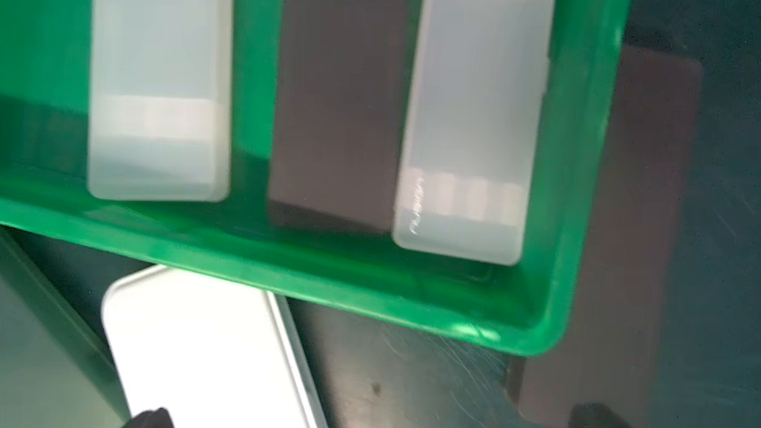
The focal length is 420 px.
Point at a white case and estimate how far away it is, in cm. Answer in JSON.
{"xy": [478, 86], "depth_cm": 21.9}
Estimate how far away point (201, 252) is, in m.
0.187
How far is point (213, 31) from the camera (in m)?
0.224
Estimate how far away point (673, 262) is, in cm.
24.8
